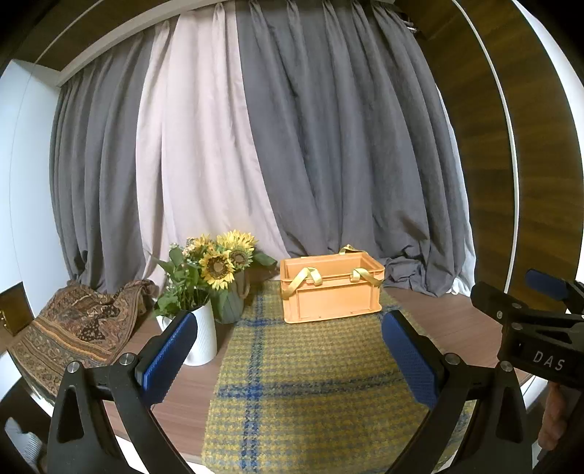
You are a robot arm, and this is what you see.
Can you tell how far the spot at column 264, row 320 is from the camera?
Approx. 64.0 centimeters.
Range to the spot at column 408, row 141?
Approx. 59.5 centimeters.
Any orange plastic crate in view? Yes or no?
Yes.
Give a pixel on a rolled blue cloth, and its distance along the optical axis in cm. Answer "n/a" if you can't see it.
n/a
At which pixel can you see a yellow-and-blue plaid cloth, and how far away, in cm? Answer "n/a" if you can't see it.
column 303, row 379, 40.1 centimeters
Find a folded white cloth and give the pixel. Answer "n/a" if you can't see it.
n/a
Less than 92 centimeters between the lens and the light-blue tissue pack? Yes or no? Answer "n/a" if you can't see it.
n/a
